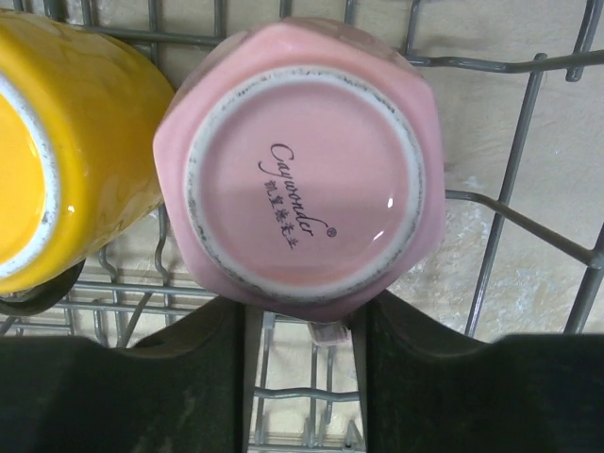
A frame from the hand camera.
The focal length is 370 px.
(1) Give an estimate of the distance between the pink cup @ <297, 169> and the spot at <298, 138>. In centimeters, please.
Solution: 0.6 centimetres
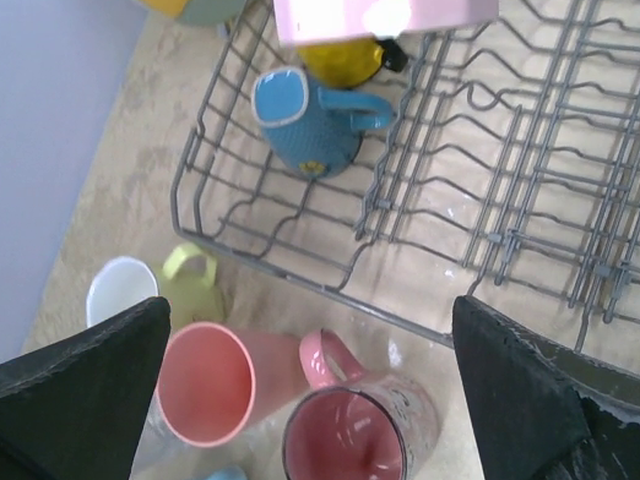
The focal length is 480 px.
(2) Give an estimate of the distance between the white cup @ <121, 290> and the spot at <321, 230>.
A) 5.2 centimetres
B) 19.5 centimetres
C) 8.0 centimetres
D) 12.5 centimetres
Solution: B) 19.5 centimetres
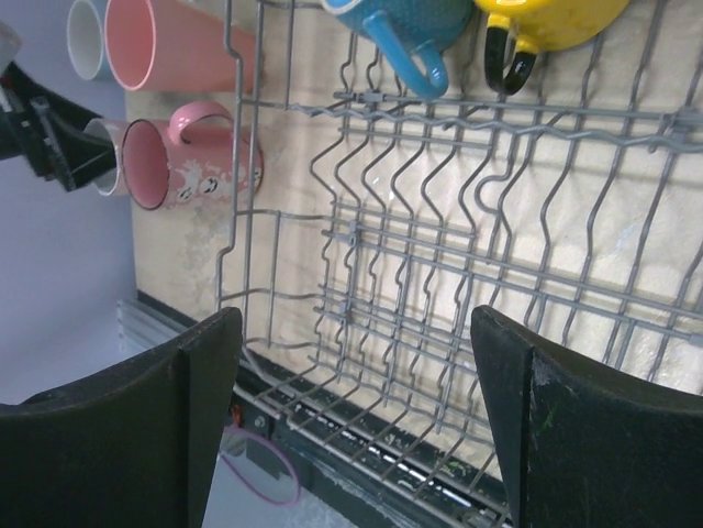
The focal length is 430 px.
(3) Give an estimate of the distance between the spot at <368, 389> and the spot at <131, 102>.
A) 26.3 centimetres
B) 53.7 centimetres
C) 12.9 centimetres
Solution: B) 53.7 centimetres
